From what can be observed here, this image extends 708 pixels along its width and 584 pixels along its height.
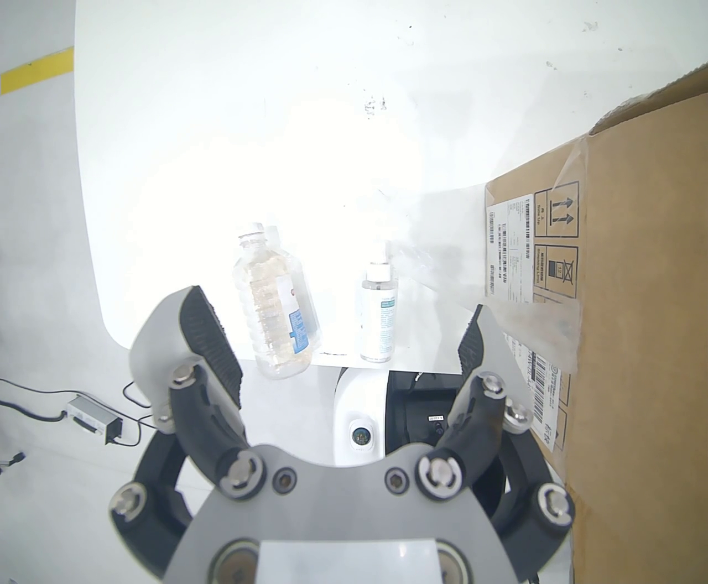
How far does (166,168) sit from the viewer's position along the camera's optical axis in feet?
1.11

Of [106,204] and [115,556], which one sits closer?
[106,204]

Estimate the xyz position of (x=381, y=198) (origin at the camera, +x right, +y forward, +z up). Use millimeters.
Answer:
(43, 308, 114)

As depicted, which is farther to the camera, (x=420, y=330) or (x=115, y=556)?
(x=115, y=556)

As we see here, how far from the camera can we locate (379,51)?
27.6 centimetres

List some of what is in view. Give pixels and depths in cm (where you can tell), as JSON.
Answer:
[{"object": "water bottle", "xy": [273, 311]}, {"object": "white table", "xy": [277, 137], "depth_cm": 31.0}, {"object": "spray bottle", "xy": [376, 315], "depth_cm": 29.9}]

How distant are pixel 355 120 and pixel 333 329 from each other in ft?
0.82

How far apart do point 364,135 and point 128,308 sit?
1.380ft

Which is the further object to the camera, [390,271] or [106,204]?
[106,204]

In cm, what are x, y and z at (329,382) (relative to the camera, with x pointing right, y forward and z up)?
(-5.9, 104.9, -34.8)

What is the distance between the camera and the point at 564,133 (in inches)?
10.57

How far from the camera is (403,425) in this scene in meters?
0.77

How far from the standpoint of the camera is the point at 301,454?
1.13 m

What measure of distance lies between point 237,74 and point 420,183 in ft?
0.83

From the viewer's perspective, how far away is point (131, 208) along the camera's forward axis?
0.36 meters

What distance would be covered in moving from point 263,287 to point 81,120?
379 millimetres

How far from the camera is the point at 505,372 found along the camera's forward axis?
9.9 centimetres

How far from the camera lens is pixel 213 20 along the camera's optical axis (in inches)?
11.40
